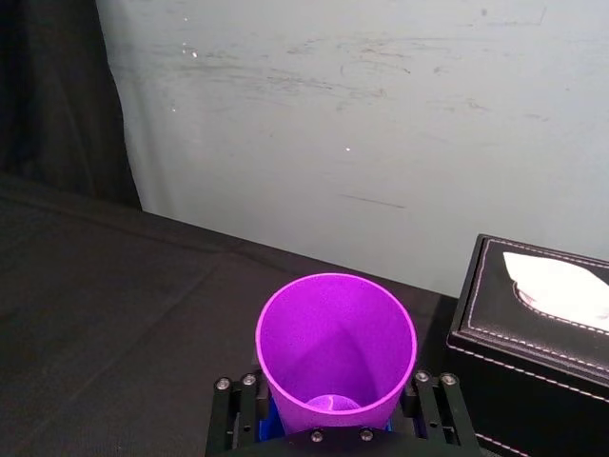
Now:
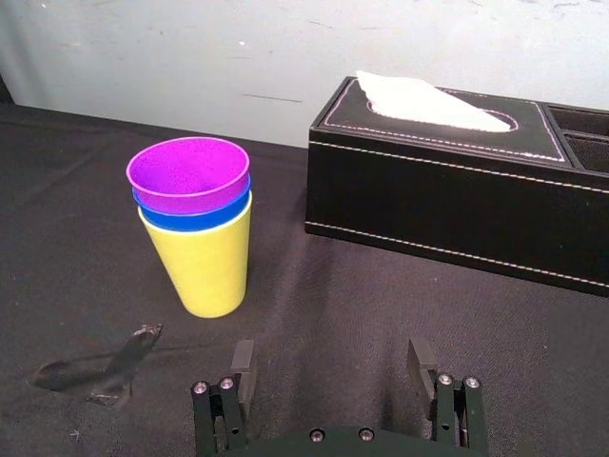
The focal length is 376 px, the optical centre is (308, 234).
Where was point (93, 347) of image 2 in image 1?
out of view
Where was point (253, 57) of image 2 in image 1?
[358, 162]
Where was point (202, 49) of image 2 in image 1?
[307, 152]
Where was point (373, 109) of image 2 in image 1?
[521, 299]
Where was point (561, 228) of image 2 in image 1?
out of view
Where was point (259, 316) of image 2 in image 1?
out of view
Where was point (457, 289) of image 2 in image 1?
out of view
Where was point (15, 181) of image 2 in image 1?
[132, 308]
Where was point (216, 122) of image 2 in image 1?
[314, 217]
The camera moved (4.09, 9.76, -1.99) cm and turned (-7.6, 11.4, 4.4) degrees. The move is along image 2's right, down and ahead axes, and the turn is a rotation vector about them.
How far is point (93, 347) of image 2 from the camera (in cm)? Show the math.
Match in image 1: out of view, so can't triangulate
Depth ≈ 23.0 cm
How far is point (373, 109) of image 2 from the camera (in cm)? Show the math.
Match in image 1: (521, 299)
Lens distortion: small
Without the rotation = (521, 299) rotated by (7.6, -11.4, -4.4) degrees = (431, 233)
Parallax in y = 233 - 109 = 124 px
Pixels from centre = 233 - 234 = -1 px
Depth = (focal length · move down - pixels from centre · move ahead) / parallax = (376 · 9.76 - (-1) · (-1.99)) / 124 = (3669.76 - 1.99) / 124 = 3667.77 / 124 = 29.6 cm
